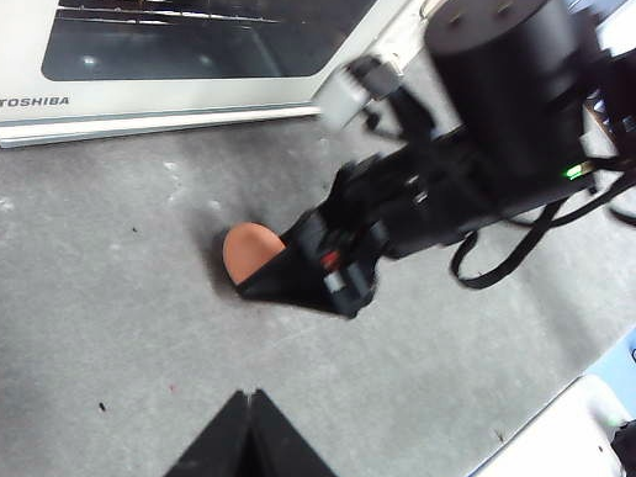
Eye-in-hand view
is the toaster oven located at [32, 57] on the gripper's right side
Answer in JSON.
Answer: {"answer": false}
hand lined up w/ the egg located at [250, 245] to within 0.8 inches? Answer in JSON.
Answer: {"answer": false}
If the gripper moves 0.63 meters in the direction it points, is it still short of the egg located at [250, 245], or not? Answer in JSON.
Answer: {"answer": false}
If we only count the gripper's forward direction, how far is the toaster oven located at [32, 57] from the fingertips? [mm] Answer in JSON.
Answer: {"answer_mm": 200}
